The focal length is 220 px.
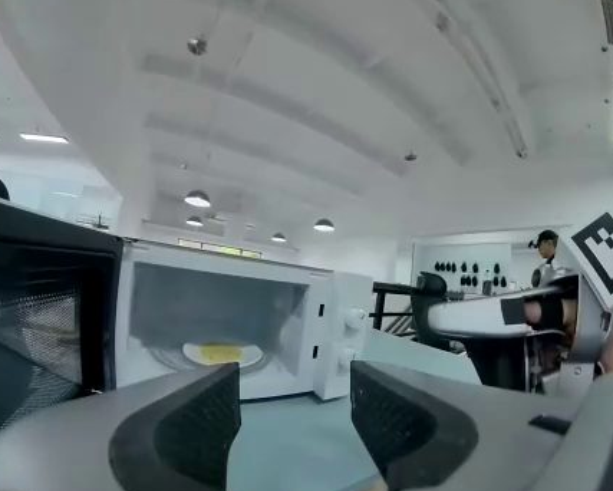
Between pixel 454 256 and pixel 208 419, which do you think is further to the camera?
pixel 454 256

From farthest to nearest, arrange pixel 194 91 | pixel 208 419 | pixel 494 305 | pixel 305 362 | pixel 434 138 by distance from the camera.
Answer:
pixel 434 138 > pixel 194 91 > pixel 305 362 > pixel 494 305 > pixel 208 419

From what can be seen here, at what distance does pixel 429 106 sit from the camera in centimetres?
272.7

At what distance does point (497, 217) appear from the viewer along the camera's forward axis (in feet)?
10.79

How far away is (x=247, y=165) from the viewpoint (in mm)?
4706

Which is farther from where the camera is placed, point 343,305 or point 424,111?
point 424,111

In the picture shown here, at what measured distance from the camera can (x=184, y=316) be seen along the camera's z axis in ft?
1.66

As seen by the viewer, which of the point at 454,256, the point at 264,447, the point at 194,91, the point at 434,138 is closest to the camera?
the point at 264,447

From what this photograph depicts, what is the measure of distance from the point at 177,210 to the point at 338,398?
20.520 feet

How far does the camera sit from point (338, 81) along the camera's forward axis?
2.65 metres

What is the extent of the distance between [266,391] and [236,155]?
15.599 ft

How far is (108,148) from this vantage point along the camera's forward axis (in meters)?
2.88

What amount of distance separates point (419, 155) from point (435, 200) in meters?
1.05

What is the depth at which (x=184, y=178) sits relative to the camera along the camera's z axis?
4.83m

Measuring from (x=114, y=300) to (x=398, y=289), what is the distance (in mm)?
1635

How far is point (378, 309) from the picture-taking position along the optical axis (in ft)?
4.98

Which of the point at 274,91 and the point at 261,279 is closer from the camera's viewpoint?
the point at 261,279

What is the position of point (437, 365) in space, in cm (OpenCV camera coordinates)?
(43.3, 38.9, 59.5)

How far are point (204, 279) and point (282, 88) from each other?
133.65 inches

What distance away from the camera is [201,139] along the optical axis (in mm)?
3789

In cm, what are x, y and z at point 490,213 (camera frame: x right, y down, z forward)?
(345.5, -64.6, 340.6)

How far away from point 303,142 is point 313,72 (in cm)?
153.5

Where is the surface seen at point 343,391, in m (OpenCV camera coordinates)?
(0.074, 0.280, 0.366)
